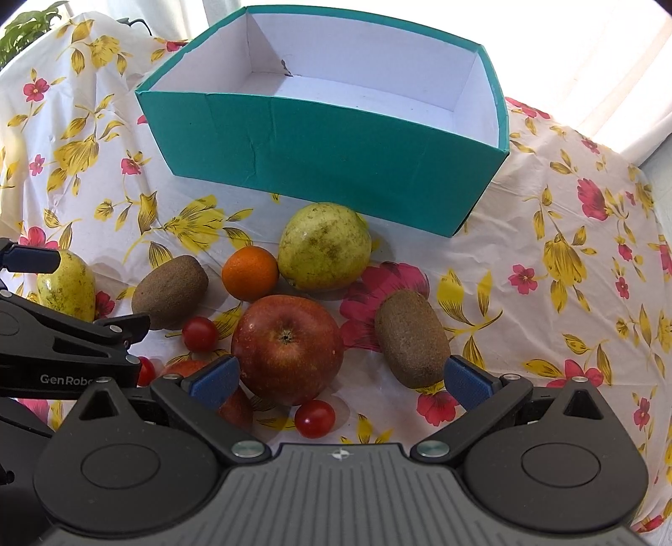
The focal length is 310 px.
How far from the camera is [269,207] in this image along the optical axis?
264 millimetres

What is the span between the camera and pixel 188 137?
217 millimetres

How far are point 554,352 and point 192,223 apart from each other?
347 mm

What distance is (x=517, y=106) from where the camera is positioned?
14.74 inches

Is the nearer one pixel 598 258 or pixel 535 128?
pixel 598 258

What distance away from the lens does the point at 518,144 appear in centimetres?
33.4

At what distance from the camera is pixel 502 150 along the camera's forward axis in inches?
6.55

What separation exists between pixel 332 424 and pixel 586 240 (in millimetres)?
342

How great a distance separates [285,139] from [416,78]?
0.223m

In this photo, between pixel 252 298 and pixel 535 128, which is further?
pixel 535 128

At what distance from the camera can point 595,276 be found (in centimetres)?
26.8

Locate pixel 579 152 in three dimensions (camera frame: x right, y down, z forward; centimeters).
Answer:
(37.8, -20.5, 35.6)

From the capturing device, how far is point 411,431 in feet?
0.665

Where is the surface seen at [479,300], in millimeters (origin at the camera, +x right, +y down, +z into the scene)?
(116, 15, 243)

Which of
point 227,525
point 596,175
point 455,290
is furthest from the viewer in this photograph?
point 596,175

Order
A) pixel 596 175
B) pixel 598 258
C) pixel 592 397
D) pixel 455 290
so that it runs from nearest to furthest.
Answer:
pixel 592 397 → pixel 455 290 → pixel 598 258 → pixel 596 175

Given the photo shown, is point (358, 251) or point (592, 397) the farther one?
point (358, 251)

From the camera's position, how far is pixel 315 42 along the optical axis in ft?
0.966

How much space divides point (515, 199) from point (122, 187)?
1.367ft

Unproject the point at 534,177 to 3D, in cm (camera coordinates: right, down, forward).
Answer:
(23.2, -12.6, 30.8)

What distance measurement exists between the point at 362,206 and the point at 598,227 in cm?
31.6

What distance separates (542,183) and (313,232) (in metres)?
0.297

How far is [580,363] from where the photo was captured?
229 millimetres
